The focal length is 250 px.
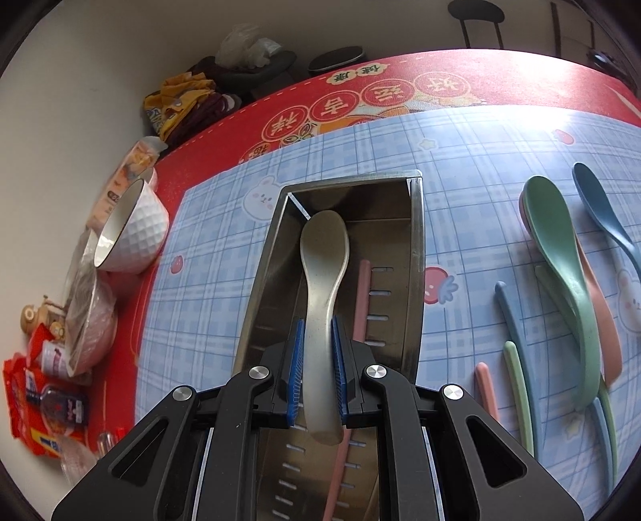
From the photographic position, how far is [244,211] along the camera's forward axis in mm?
245

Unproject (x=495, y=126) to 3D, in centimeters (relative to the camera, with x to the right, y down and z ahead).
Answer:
(17.1, -13.4, 16.1)

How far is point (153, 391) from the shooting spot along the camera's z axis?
0.666ft

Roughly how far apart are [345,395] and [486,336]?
0.097 m

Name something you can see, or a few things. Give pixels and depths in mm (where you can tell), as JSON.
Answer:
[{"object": "blue spoon", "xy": [601, 212]}, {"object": "blue checked mat", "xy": [480, 168], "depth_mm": 154}, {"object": "beige spoon", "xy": [322, 276], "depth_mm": 141}, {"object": "steel tray", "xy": [416, 256], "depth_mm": 111}, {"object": "pink spoon", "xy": [601, 320]}]

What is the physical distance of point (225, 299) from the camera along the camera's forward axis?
0.206 metres

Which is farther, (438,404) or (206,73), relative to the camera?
(206,73)

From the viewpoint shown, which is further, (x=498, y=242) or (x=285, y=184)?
(x=285, y=184)

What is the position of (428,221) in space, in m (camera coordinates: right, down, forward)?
(0.078, -0.031, 0.157)

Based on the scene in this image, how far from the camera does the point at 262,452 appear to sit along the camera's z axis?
13.3 centimetres

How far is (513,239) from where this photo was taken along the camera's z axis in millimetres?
125

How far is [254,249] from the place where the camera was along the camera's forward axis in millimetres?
214

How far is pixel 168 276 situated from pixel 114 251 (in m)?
0.083

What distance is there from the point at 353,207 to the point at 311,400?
12.4 cm

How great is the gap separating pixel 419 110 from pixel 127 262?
395mm

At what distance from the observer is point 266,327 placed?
145mm

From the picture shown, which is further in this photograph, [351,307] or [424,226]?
[351,307]

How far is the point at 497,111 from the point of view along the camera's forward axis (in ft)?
0.542
